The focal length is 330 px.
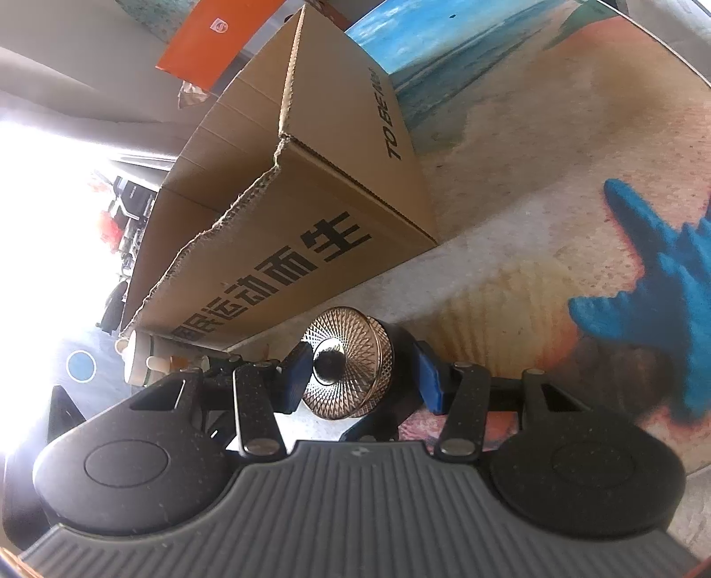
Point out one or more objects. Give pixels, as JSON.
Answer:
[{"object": "blue starfish", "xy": [658, 289]}]

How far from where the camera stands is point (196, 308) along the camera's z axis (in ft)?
0.78

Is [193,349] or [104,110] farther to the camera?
[104,110]

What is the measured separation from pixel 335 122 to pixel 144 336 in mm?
253

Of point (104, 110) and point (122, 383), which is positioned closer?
point (104, 110)

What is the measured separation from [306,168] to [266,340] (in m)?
0.20

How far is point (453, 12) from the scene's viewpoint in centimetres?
26.6

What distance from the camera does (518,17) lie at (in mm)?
203

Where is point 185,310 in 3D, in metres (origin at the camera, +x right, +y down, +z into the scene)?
(-0.138, 0.030, 0.237)

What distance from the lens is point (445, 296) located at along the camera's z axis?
18.5 centimetres

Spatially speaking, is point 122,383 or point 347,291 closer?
point 347,291

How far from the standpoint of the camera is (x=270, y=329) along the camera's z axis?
0.962 feet

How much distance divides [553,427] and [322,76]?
0.645ft

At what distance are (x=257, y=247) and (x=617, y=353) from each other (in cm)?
18.7

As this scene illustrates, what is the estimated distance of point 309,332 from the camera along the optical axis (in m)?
0.15

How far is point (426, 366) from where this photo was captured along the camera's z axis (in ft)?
0.37

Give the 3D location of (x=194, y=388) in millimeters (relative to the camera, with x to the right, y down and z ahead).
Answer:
(-43, 30, 75)

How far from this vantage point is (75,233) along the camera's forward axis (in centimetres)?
174.5
